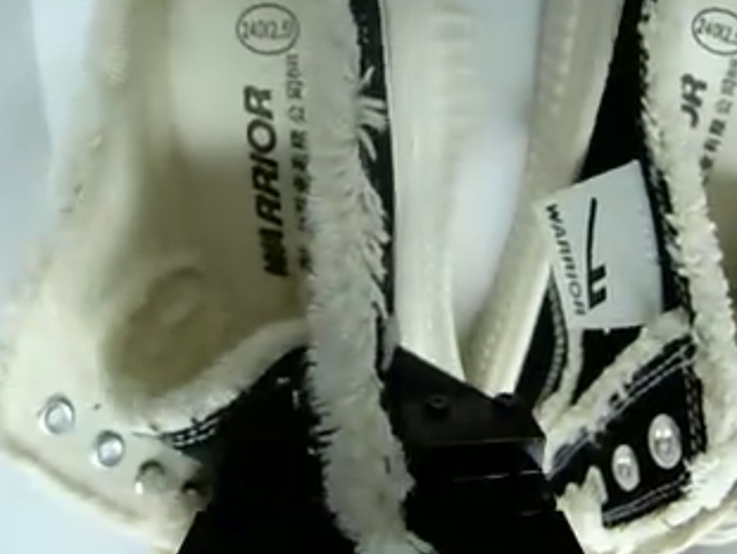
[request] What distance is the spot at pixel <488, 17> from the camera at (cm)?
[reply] about 12.2 centimetres
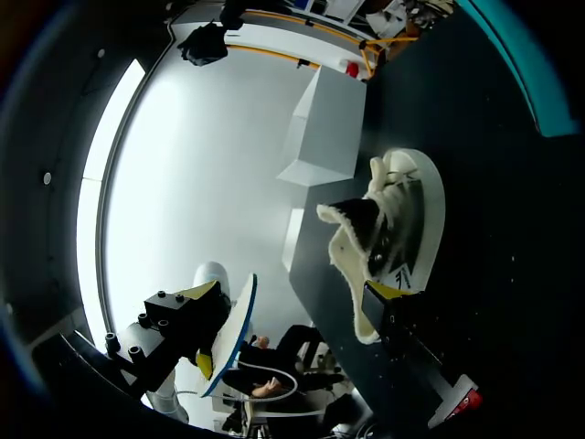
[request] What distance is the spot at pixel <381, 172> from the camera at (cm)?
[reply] about 20.6 centimetres
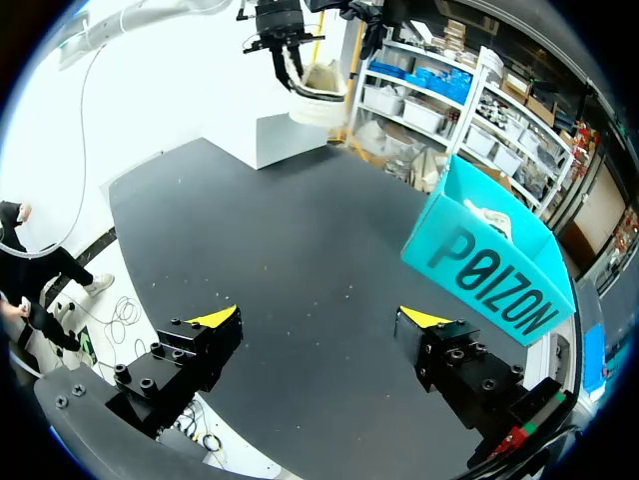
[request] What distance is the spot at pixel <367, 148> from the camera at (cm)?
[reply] about 237.4 centimetres
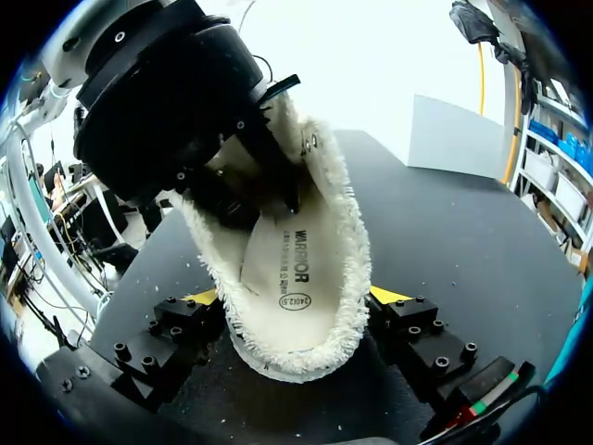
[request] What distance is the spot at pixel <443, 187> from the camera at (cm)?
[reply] about 24.8 centimetres
